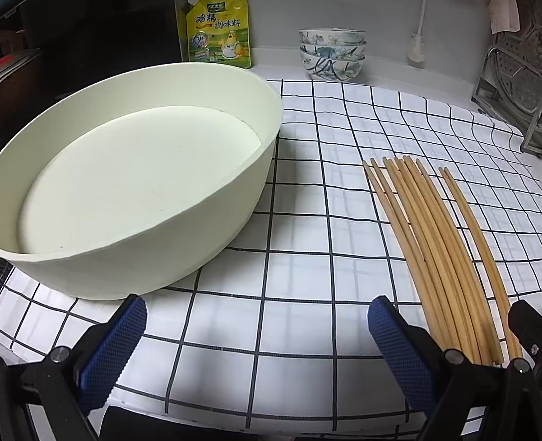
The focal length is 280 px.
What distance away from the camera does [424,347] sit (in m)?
0.071

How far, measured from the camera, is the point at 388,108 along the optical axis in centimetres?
37.7

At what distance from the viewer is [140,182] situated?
0.732 ft

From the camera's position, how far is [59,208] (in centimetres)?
20.1

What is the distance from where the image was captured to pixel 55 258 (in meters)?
0.104

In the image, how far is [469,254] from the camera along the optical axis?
0.207m

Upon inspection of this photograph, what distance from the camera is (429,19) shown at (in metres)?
0.395

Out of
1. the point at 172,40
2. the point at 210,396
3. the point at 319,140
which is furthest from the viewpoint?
the point at 172,40

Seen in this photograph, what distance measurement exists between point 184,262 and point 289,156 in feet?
0.579

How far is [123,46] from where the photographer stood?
0.414m

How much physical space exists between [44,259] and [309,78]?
0.492 m

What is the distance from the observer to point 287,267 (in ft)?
0.644

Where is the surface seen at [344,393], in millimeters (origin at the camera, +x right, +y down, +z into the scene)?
(44, 100, 135)

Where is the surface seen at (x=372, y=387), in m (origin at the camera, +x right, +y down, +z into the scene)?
(0.062, 0.100, 0.137)

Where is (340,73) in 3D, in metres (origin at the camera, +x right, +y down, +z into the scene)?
(0.118, -0.242, 0.403)

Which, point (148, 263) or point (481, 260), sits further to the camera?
point (481, 260)

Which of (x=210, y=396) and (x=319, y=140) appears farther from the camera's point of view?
(x=319, y=140)

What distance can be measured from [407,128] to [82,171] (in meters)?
0.418

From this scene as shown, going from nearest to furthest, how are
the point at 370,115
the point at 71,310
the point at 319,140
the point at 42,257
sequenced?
the point at 42,257 → the point at 71,310 → the point at 319,140 → the point at 370,115

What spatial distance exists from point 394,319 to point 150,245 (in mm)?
111

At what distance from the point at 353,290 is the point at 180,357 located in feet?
0.405

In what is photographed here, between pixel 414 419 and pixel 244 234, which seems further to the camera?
pixel 244 234

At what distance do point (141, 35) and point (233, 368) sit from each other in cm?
55.9
